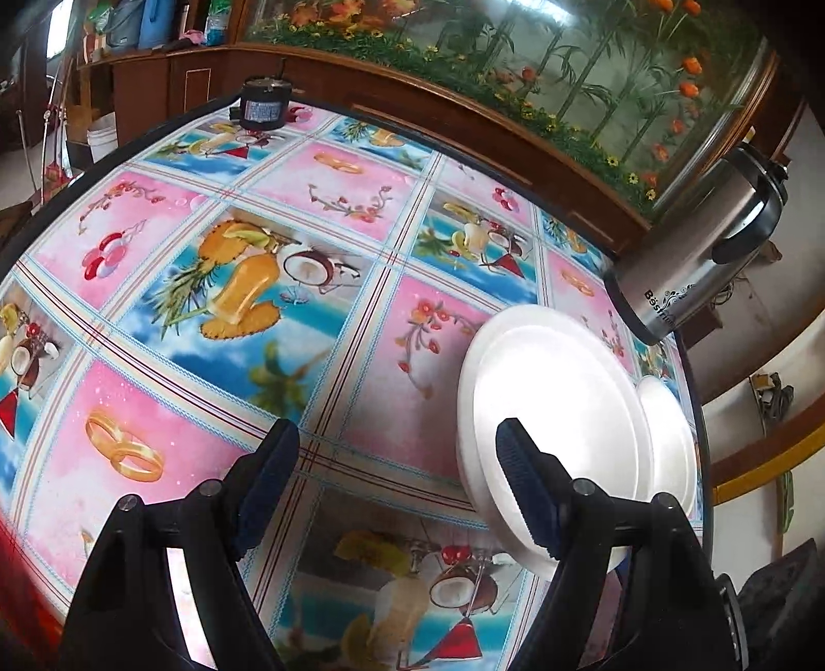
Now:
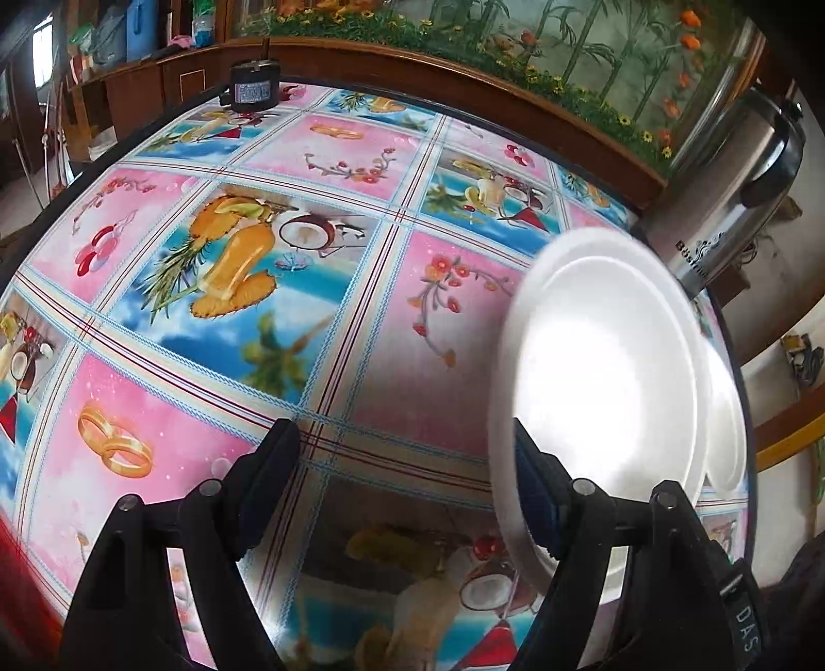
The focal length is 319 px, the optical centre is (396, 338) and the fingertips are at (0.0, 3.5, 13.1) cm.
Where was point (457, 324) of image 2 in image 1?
[436, 364]
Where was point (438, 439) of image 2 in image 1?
[416, 461]
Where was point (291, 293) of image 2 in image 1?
[293, 324]
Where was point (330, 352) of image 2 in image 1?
[327, 381]
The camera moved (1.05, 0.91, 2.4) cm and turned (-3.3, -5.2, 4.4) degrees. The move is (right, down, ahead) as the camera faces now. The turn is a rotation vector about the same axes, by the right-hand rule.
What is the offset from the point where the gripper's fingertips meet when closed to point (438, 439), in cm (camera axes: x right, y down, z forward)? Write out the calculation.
Same point in image 1: (416, 461)
Lens distortion: small
With the camera's turn undone = (416, 461) rotated by (3.3, 5.2, -4.4) degrees = (453, 439)
Disparity in x = 453 - 438 = 15 px
Pixels from centre = 453 - 396 = 57 px
Depth = (focal length × move right - pixels from centre × move ahead) / disparity = (319 × 1.05 - 57 × 2.4) / 15 = (334.95 - 136.8) / 15 = 198.15 / 15 = 13.2 cm
Right of the camera ≈ 1.8 cm
Down from the camera ≈ 4.4 cm
Offset = (right, down, depth) - fingertips = (1.8, 4.4, 13.2) - (0.0, 3.5, 13.1) = (1.8, 0.9, 0.1) cm
If I closed now, would that point be between the fingertips? yes
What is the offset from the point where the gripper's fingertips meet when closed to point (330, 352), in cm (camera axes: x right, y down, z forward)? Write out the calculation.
Same point in image 1: (327, 381)
Lens distortion: small
With the camera's turn undone = (327, 381) rotated by (3.3, 5.2, -4.4) degrees = (360, 366)
Disparity in x = 360 - 330 = 30 px
Pixels from centre = 360 - 396 = -36 px
Depth = (focal length × move right - pixels from centre × move ahead) / disparity = (319 × 1.05 - (-36) × 2.4) / 30 = (334.95 - (-86.4)) / 30 = 421.35 / 30 = 14.0 cm
Right of the camera = (x - centre x) × depth / focal length = (330 - 396) × 14.0 / 319 = -2.9 cm
Down from the camera = (y - centre y) × depth / focal length = (352 - 338) × 14.0 / 319 = 0.6 cm
Offset = (right, down, depth) - fingertips = (-2.9, 0.6, 14.0) - (0.0, 3.5, 13.1) = (-2.9, -2.9, 0.9) cm
If I closed now, would that point be between the fingertips? no
